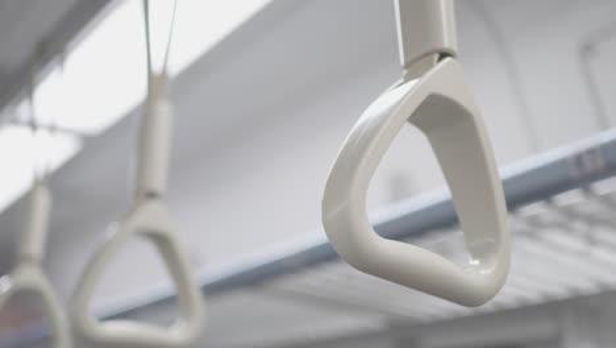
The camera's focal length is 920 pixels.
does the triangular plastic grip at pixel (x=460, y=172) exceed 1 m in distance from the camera nope
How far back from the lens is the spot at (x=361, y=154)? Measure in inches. 20.2 in
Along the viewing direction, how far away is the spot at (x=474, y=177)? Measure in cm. 56.9 cm
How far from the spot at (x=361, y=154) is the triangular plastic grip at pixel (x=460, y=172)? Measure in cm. 9.0 cm
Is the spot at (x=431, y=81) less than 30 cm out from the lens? nope
